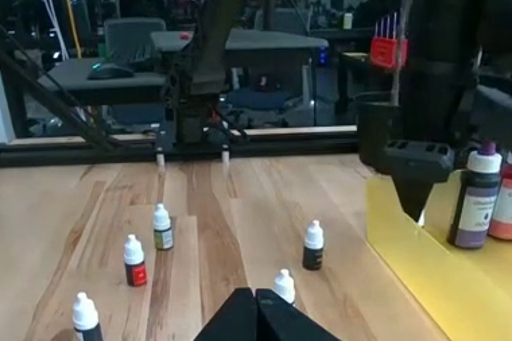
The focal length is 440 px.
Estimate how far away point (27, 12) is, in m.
3.04
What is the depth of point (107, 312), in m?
0.37
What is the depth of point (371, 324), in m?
0.35
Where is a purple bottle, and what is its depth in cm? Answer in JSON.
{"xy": [480, 177], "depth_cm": 41.9}
